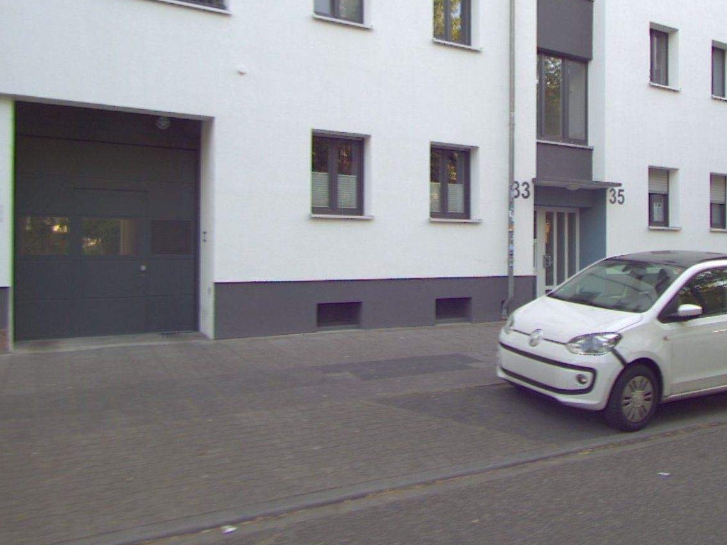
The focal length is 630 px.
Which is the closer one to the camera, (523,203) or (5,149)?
(5,149)

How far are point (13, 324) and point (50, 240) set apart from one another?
1168 mm

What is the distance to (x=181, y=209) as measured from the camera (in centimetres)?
997

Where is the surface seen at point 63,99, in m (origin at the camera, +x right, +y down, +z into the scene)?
(-3.80, -2.14, 8.44)

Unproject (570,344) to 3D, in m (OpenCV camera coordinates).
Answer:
(1.86, 0.62, 5.49)

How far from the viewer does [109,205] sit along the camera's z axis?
31.3 feet

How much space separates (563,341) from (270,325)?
200 inches

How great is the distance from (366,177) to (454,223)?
1781 millimetres

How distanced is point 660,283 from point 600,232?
22.9 ft

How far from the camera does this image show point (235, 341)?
8902 millimetres

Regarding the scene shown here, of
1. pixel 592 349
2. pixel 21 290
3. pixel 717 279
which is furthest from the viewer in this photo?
pixel 21 290

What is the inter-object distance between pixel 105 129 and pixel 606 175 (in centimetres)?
908

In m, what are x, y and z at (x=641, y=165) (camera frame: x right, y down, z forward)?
(5.91, -2.17, 12.68)

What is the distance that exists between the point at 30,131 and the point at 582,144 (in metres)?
9.60

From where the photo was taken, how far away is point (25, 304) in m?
9.19

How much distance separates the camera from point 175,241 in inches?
391

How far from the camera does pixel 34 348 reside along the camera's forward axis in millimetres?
8389

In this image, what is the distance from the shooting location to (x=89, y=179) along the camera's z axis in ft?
30.8

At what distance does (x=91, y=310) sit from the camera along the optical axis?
375 inches

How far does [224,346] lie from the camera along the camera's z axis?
838cm

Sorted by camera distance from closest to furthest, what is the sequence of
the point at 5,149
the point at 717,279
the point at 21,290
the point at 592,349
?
the point at 592,349 → the point at 717,279 → the point at 5,149 → the point at 21,290

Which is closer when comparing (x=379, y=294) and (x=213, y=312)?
(x=213, y=312)

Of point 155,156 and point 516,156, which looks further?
point 516,156
